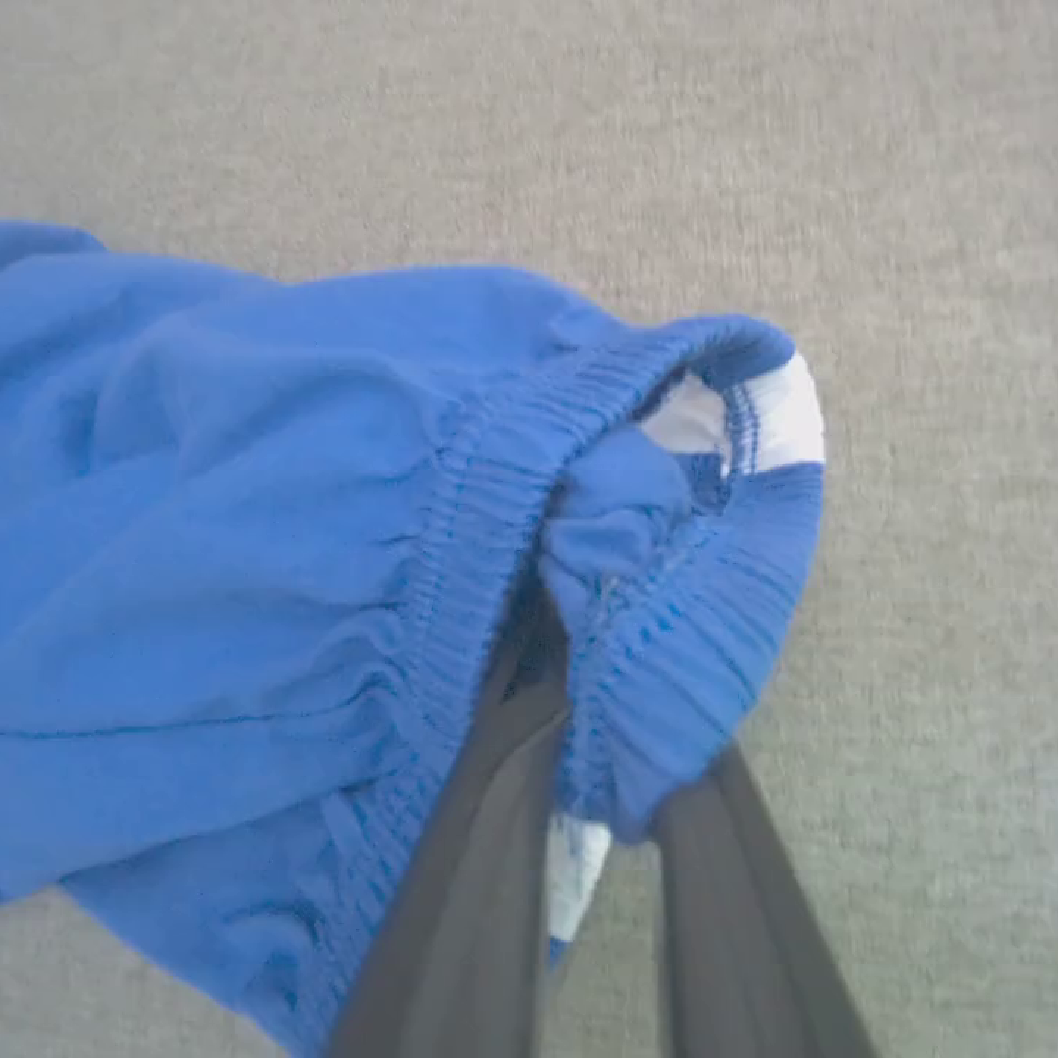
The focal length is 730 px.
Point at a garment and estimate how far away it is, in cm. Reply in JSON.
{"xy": [144, 416], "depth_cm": 14.0}
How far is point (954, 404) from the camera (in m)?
0.138
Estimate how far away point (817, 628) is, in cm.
13.2
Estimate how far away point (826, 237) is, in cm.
15.2
